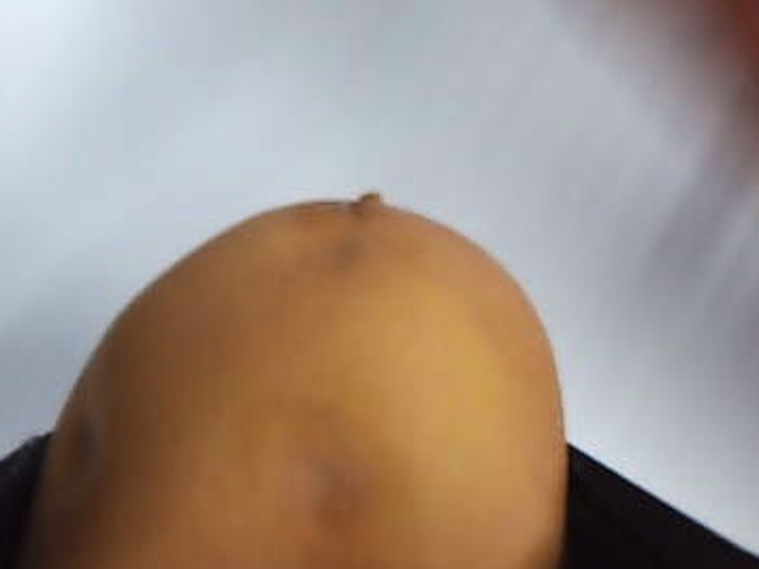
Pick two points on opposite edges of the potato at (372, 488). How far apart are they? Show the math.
Physical span ≈ 5.9 cm
Opposite edges: (39, 488), (563, 488)
Apparent span = 563 − 39 = 524 px
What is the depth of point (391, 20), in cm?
28.4
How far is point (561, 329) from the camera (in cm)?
27.4
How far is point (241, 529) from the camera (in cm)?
8.9
